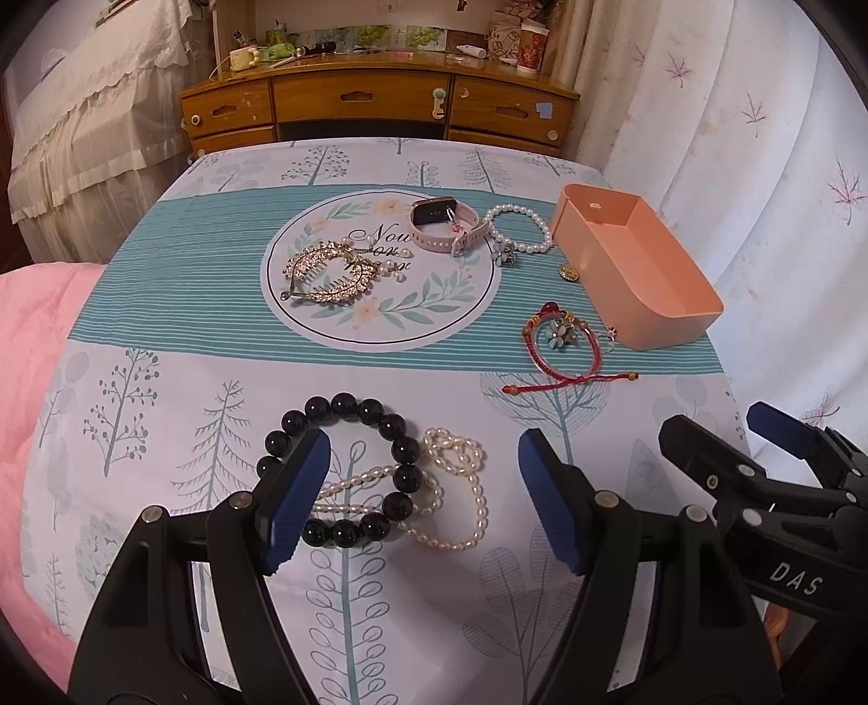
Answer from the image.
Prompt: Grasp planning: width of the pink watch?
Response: 2.8 in

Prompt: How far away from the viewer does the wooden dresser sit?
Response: 27.8 in

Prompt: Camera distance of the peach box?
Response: 11.3 in

